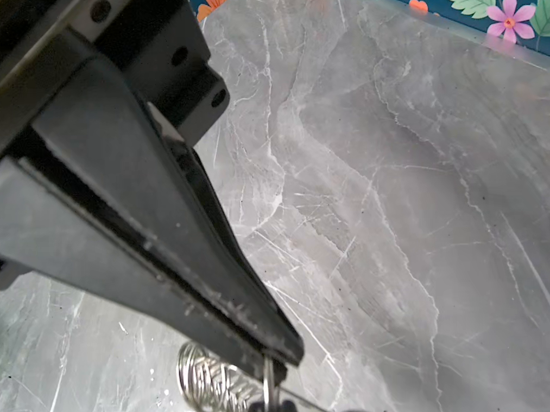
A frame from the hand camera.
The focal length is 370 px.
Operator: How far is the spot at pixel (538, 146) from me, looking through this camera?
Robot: 384 mm
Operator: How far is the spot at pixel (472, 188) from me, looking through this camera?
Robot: 380 mm
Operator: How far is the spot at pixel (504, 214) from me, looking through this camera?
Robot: 358 mm
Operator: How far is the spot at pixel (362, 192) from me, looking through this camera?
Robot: 410 mm
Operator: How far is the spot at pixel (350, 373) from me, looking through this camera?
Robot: 323 mm
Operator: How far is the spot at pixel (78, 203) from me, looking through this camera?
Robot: 80 mm
